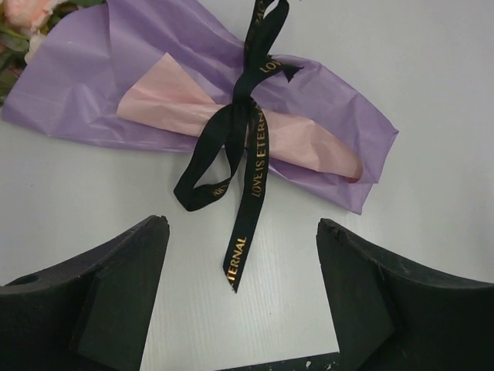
How far forward, along the gripper's axis, is the black ribbon at (227, 127) from the tips of the jaws? Roughly is fine.
15 centimetres
Work out how far left or right the pink paper at (165, 100) is from the claw. Roughly is fine.
left: 8 centimetres
Is the black ribbon at (227, 127) on the gripper's right or left side?
left
By how much should the gripper move forward to bring its tips level with the pink paper at (165, 100)? Roughly is fine.
17 centimetres
